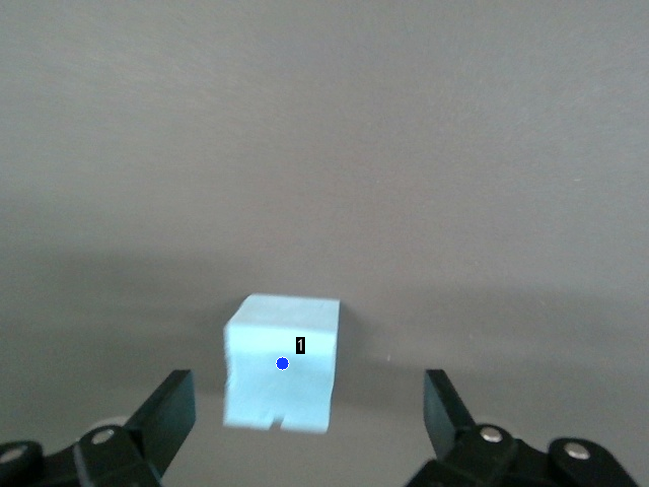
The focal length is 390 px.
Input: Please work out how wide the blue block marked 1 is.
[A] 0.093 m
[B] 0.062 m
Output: B
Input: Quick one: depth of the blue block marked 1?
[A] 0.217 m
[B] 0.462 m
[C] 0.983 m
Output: A
